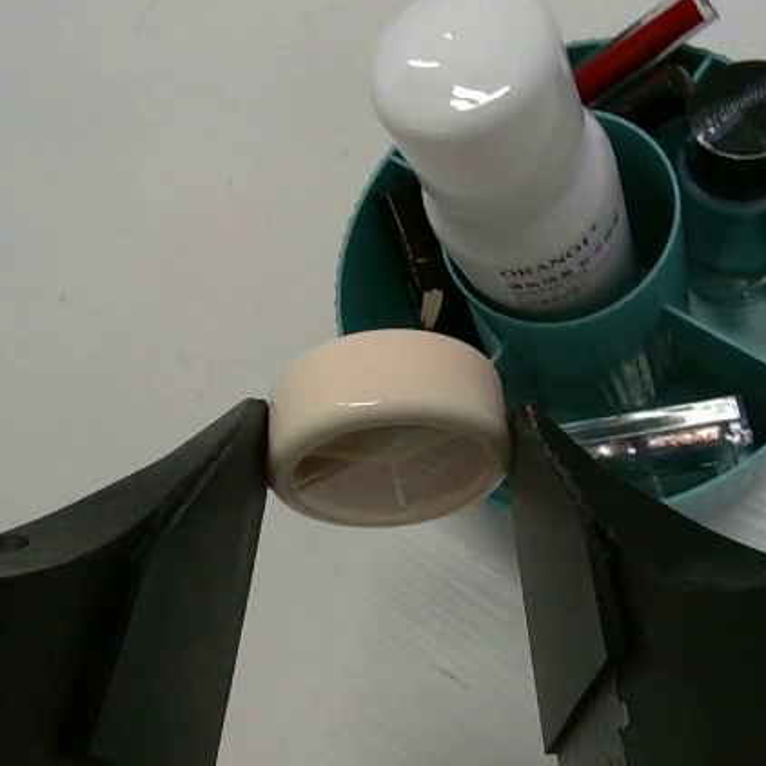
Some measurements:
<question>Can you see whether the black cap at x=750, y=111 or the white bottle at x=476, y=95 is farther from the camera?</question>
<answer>black cap</answer>
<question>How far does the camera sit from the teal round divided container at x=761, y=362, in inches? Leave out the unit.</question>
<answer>6.9</answer>
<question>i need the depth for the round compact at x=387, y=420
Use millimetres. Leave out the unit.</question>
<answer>127</answer>
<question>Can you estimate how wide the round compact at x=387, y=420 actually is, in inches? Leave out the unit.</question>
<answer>1.8</answer>
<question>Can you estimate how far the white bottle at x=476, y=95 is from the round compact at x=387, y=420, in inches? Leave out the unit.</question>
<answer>2.3</answer>
